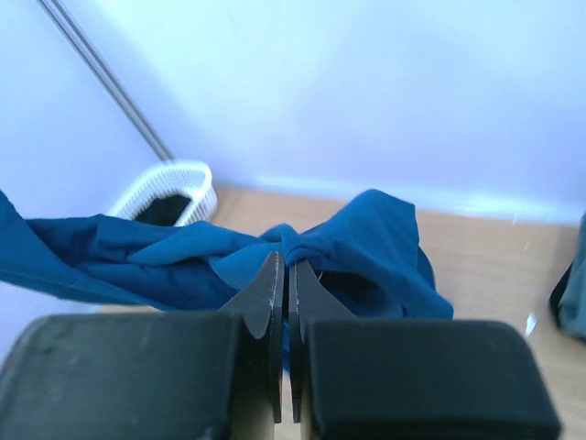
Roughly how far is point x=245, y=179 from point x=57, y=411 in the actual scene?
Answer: About 0.899 meters.
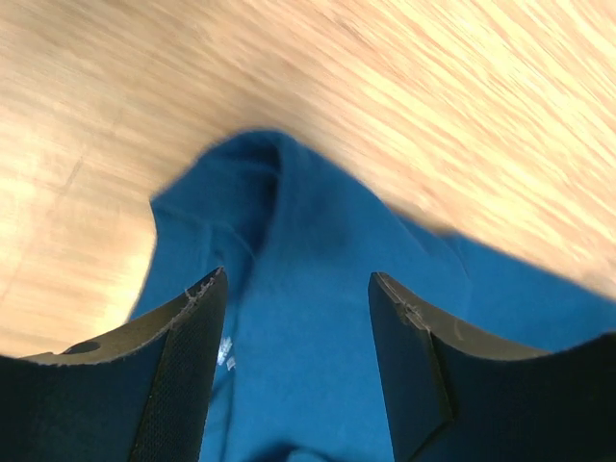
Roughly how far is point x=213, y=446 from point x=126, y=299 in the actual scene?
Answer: About 0.113 meters.
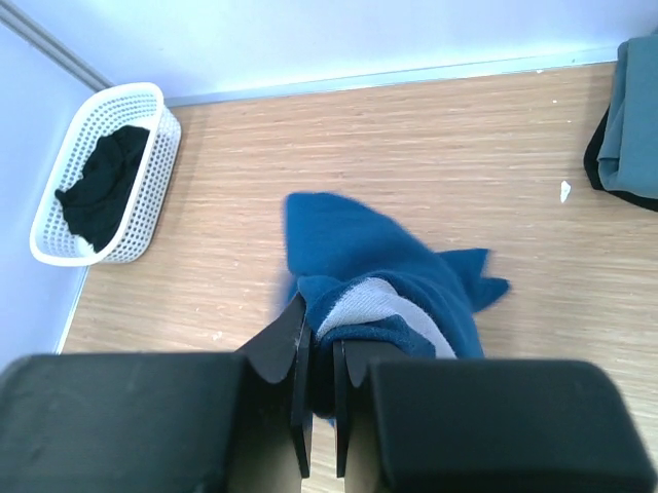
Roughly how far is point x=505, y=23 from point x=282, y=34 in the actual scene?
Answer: About 0.327 meters.
